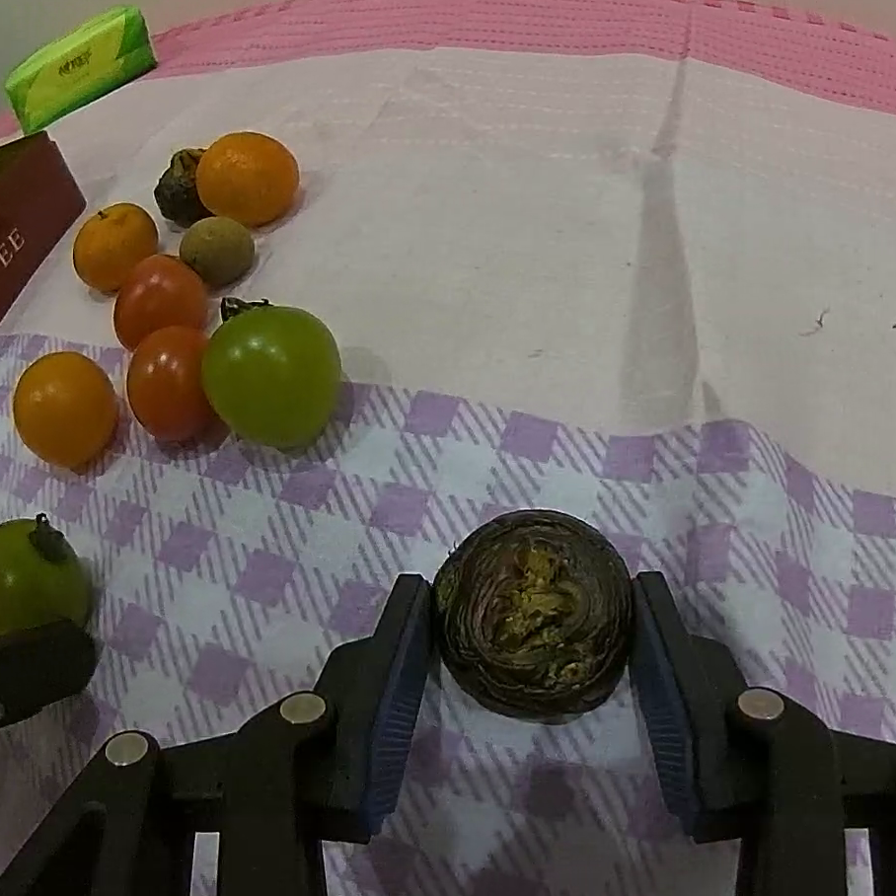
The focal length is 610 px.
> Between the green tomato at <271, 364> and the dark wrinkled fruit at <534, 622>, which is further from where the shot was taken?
The green tomato.
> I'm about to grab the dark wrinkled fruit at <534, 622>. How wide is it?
3.7 centimetres.
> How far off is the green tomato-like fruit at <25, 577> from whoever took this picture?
10.2 centimetres.
